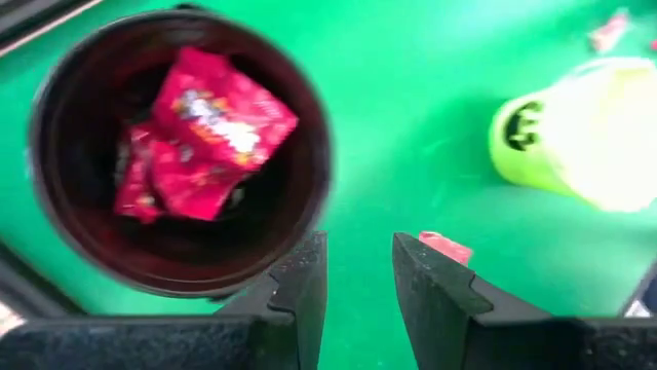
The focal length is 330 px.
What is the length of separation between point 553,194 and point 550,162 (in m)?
0.167

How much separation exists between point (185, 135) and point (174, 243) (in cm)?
7.4

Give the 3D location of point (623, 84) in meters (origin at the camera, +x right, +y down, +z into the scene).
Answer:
(0.297, -0.105, 0.334)

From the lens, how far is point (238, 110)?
21.9 cm

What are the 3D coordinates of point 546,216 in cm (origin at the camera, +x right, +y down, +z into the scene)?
(29.6, 3.9, 45.3)

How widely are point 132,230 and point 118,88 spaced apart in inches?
3.39

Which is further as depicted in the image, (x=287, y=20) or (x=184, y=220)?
(x=287, y=20)

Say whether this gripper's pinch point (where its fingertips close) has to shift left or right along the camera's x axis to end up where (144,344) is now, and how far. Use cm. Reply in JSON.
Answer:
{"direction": "left", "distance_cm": 3.0}

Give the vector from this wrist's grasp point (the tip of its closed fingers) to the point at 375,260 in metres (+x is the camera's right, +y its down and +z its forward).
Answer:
(0.036, 0.057, 0.242)

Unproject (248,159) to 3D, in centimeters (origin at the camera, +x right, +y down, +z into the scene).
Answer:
(-5.7, -2.0, 22.9)

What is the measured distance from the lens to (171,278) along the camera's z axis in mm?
180

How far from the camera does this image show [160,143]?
226mm

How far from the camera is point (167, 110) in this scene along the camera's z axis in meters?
0.225

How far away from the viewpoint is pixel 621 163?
340 millimetres

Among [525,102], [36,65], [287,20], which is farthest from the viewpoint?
[525,102]

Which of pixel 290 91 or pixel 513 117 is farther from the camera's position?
pixel 513 117

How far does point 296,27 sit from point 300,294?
29.0 cm

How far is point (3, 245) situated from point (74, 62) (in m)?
0.169

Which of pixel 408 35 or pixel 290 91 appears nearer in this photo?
pixel 290 91

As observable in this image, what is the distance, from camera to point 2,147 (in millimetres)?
227

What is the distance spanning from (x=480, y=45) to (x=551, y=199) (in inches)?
9.22

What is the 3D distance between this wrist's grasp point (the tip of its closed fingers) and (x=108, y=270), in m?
0.128

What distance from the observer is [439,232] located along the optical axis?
38.2 cm

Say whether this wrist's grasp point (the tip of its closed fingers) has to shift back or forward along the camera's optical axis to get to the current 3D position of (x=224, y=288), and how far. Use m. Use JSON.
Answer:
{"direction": "forward", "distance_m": 0.071}

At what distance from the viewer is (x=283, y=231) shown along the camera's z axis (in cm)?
21.1

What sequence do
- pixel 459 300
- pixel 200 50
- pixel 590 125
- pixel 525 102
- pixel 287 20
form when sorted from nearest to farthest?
1. pixel 459 300
2. pixel 200 50
3. pixel 287 20
4. pixel 590 125
5. pixel 525 102

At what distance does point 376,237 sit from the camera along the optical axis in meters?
0.350
